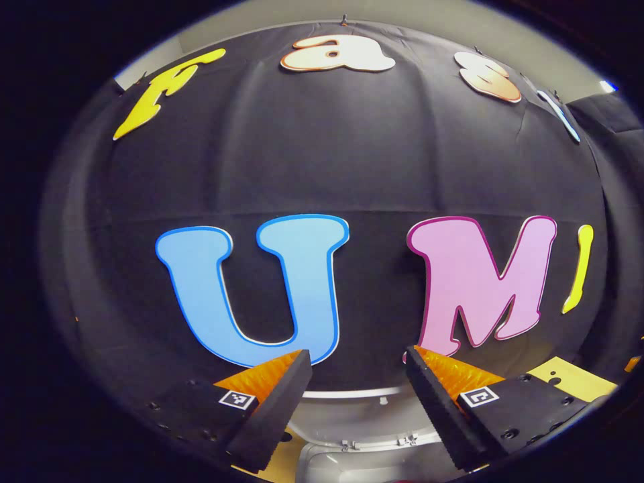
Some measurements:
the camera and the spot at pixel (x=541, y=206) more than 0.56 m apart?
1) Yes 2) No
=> 2
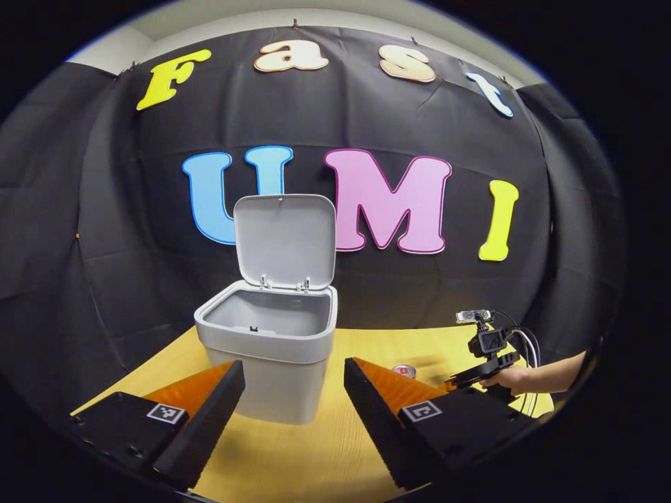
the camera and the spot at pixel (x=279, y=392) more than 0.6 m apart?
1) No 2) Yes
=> 1
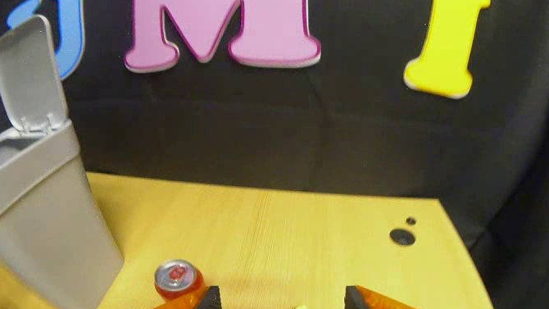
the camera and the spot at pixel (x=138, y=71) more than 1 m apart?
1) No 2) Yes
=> 1
